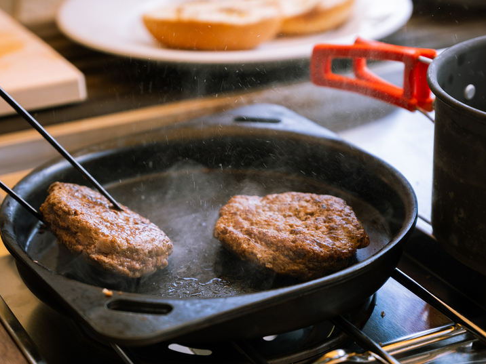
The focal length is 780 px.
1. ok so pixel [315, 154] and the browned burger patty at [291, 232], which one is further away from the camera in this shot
pixel [315, 154]
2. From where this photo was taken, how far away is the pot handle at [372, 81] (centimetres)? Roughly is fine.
59 centimetres
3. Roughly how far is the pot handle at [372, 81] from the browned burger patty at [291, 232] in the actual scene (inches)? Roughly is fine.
7 inches
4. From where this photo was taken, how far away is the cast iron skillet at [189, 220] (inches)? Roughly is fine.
21 inches
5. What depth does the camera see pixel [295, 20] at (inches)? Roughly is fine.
34 inches
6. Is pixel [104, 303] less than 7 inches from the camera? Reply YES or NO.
NO
